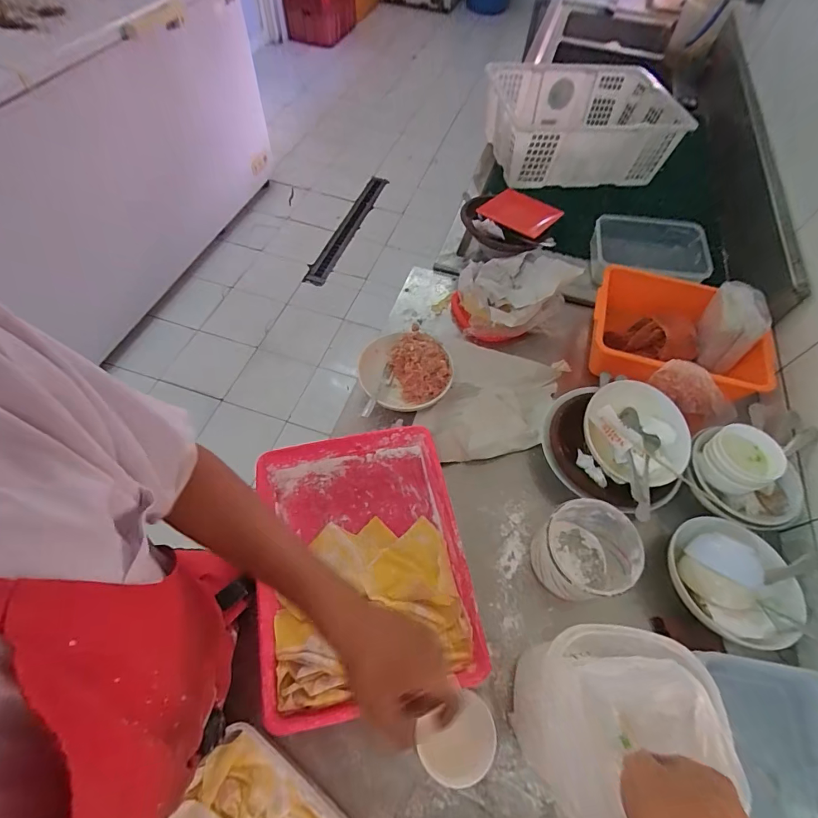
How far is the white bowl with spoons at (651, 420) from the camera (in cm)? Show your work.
Edges: (583, 433), (690, 433)
True size: about 17.1 cm
Size in pixels = 690 - 583 = 107 px
Focal length: about 410 px
Depth = focal length * true size / size in pixels = 410 * 17.1 / 107 = 65.5 cm
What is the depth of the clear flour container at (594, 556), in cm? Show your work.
Edges: (529, 549), (644, 549)
True size: about 16.2 cm
Size in pixels = 644 - 529 = 115 px
Depth = focal length * true size / size in pixels = 410 * 16.2 / 115 = 57.8 cm
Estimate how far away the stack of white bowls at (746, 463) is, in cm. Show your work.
Edges: (693, 459), (787, 459)
True size: about 14.4 cm
Size in pixels = 787 - 693 = 94 px
Depth = focal length * true size / size in pixels = 410 * 14.4 / 94 = 62.8 cm
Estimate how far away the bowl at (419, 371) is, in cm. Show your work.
Edges: (357, 371), (453, 371)
True size: about 17.3 cm
Size in pixels = 453 - 357 = 96 px
Depth = focal length * true size / size in pixels = 410 * 17.3 / 96 = 73.9 cm
